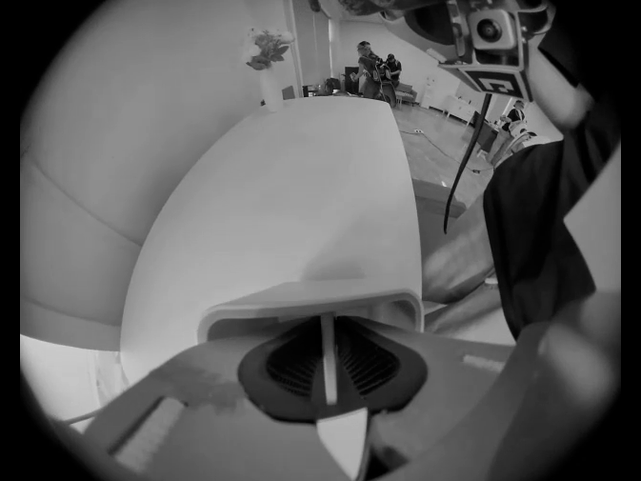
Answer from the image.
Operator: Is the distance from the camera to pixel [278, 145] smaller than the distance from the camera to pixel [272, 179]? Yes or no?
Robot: no
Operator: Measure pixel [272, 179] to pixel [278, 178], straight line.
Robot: about 1.1 centimetres
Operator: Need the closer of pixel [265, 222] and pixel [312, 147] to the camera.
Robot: pixel [265, 222]
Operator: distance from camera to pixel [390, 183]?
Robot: about 22.3 centimetres
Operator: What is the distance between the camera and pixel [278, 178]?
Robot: about 24.8 centimetres
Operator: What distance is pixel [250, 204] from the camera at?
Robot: about 23.1 centimetres
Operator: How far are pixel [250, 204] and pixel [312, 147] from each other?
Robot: about 17.7 centimetres
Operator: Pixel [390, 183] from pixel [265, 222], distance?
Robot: about 21.7 centimetres
